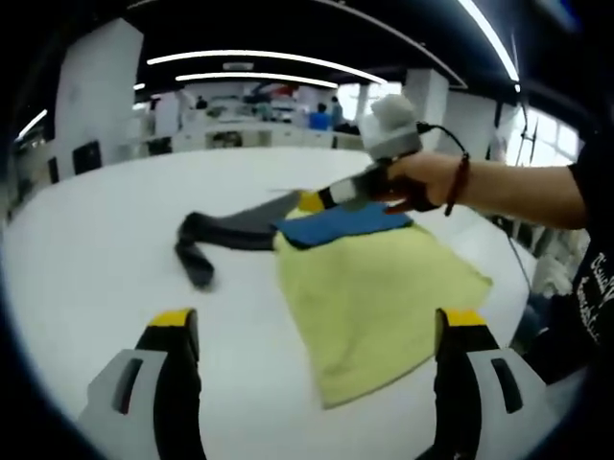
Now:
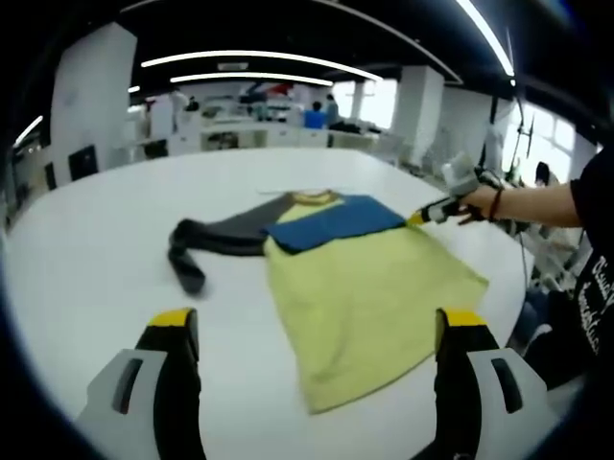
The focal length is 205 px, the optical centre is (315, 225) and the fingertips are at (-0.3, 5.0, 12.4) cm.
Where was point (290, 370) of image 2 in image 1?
[301, 364]
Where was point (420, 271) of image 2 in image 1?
[426, 271]
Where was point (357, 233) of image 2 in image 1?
[365, 231]
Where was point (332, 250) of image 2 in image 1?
[341, 247]
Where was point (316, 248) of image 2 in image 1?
[325, 244]
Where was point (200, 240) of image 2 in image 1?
[209, 233]
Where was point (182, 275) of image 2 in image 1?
[190, 268]
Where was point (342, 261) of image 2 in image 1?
[350, 257]
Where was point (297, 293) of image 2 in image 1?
[307, 288]
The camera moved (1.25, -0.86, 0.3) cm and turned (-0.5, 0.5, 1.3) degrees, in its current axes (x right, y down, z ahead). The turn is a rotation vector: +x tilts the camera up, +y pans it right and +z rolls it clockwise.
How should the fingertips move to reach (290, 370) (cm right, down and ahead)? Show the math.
Match in image 1: (301, 364)
Lens distortion: too large to triangulate
Depth ~ 16.2 cm
Right of the camera ~ -2.4 cm
Down from the camera ~ 14.2 cm
Offset = (right, down, depth) - fingertips = (-2.4, 14.2, 16.2) - (-0.3, 5.0, 12.4) = (-2.1, 9.2, 3.8) cm
Between the fingers? no
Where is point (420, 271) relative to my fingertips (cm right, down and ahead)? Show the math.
Match in image 1: (426, 271)
Lens distortion: too large to triangulate
Depth ~ 30.6 cm
Right of the camera ~ 17.8 cm
Down from the camera ~ 7.8 cm
Offset = (right, down, depth) - fingertips = (17.8, 7.8, 30.6) - (-0.3, 5.0, 12.4) = (18.1, 2.8, 18.2) cm
Between the fingers? no
